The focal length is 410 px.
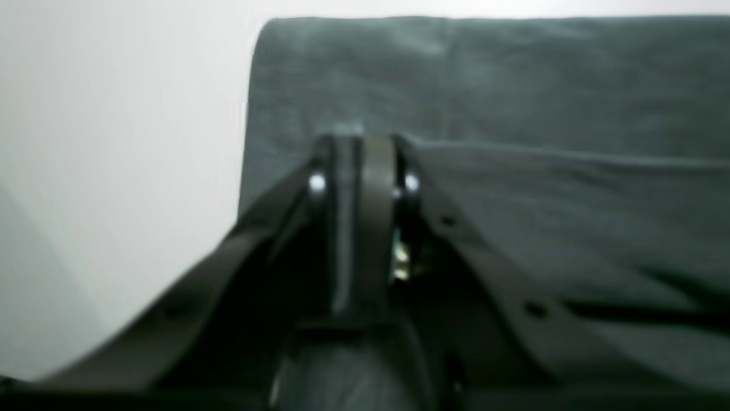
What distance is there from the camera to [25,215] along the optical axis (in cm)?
19.0

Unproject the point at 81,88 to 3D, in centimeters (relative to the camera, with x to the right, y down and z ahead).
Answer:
(-12.7, -5.3, 17.7)

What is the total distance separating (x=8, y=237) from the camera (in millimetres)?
193

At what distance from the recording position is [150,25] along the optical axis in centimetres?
16.7

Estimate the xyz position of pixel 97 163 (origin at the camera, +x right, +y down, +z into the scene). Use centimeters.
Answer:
(-11.8, -1.9, 17.7)

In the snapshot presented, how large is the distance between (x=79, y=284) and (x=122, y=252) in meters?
0.029

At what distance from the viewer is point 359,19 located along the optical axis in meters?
0.142

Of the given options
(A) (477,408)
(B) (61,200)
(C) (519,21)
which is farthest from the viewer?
(B) (61,200)

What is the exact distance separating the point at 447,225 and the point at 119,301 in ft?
0.530

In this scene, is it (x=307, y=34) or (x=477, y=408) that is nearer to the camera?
(x=477, y=408)

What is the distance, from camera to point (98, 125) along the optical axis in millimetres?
176

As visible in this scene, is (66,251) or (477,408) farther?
(66,251)

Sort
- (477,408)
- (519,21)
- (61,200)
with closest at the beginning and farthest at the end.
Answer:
(477,408) → (519,21) → (61,200)

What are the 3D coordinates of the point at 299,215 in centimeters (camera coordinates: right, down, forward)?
(-1.4, 0.2, 9.0)

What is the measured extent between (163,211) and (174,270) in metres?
0.025

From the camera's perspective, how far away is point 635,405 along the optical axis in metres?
0.044

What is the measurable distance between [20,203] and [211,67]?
0.119m

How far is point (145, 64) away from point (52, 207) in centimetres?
8.1

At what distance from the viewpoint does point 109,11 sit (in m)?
0.171

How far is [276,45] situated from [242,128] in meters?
0.035

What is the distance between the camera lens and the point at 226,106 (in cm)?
16.1

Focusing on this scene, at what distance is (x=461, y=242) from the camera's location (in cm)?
7.9
